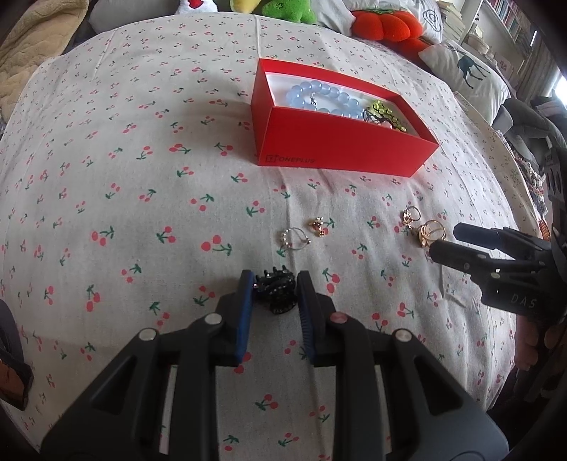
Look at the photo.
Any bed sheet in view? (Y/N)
Y
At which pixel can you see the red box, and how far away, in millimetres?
column 341, row 148, 160 mm
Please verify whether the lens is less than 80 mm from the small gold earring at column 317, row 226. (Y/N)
N
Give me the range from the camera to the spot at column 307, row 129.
140 mm
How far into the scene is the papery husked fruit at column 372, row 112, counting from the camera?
No papery husked fruit visible
